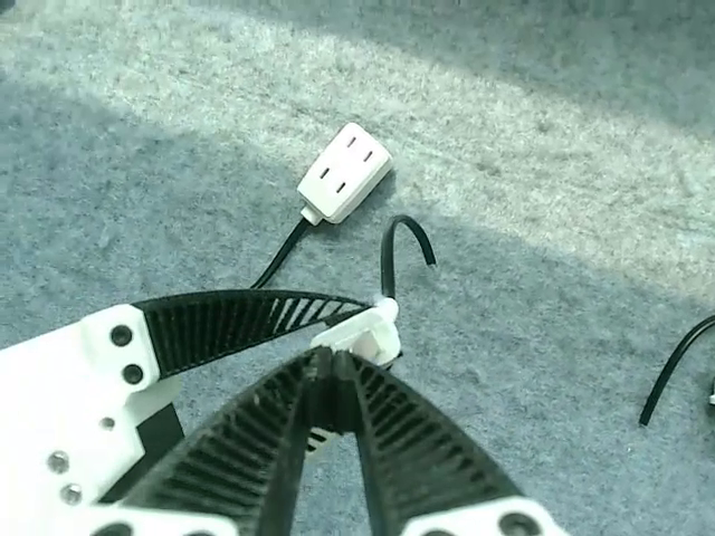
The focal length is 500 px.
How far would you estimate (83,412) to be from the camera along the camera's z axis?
0.119m

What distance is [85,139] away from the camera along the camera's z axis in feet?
0.974

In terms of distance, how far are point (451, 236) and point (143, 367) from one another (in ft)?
0.622

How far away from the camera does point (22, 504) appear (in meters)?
0.105

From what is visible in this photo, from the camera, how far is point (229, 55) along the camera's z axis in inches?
11.75

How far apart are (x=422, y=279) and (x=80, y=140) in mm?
216

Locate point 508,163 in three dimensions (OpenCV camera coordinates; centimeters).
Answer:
(7.8, -5.9, 28.4)

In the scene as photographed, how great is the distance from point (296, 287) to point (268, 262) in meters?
0.021

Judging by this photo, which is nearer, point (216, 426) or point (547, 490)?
point (216, 426)

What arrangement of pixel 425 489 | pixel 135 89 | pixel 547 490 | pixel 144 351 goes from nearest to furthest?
pixel 425 489, pixel 144 351, pixel 547 490, pixel 135 89

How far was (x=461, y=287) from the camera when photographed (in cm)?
27.8

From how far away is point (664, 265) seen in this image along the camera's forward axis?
27.1 cm

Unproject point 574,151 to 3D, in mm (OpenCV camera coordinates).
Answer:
(113, -66, 282)

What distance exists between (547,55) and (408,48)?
0.080m

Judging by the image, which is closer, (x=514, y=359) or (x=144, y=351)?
(x=144, y=351)

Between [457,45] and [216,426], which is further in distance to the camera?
[457,45]

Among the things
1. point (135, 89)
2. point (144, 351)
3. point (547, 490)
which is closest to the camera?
point (144, 351)

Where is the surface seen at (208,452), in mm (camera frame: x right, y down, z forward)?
(-29, 33, 90)

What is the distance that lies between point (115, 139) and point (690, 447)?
0.360 metres

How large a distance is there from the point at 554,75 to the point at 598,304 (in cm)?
13.1

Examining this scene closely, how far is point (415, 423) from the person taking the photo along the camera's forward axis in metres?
0.099

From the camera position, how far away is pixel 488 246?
279mm

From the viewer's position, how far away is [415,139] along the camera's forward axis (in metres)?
0.288
